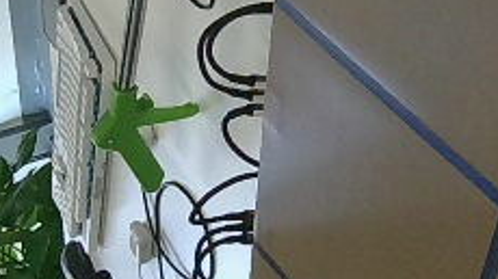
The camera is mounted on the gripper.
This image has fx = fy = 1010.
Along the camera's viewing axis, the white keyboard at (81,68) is 125cm out.
